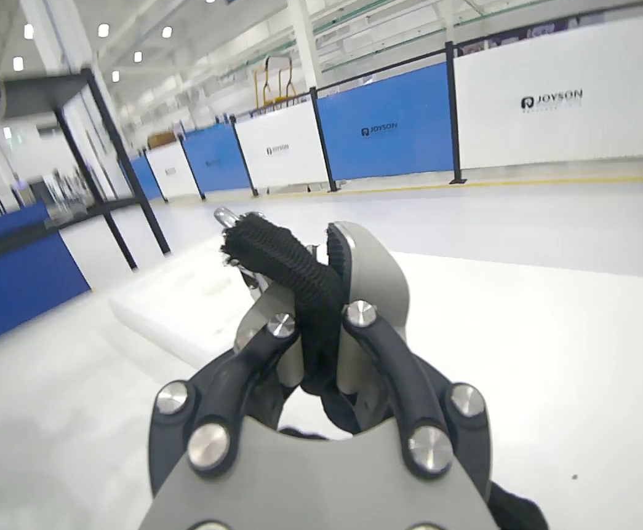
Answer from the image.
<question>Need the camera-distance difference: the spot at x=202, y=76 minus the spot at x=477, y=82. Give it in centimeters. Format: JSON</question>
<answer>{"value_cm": 251}</answer>
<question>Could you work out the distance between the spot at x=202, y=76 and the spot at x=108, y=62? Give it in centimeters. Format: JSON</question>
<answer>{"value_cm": 153}</answer>
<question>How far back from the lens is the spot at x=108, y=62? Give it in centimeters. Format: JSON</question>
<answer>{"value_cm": 458}</answer>
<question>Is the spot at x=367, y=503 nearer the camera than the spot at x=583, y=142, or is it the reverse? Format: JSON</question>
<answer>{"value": "spot at x=367, y=503"}</answer>
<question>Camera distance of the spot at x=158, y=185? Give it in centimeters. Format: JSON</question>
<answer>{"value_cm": 469}</answer>
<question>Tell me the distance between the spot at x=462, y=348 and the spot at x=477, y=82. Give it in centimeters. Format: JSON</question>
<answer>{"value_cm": 286}</answer>
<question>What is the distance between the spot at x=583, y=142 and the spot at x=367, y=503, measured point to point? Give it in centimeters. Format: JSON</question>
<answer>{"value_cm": 315}</answer>
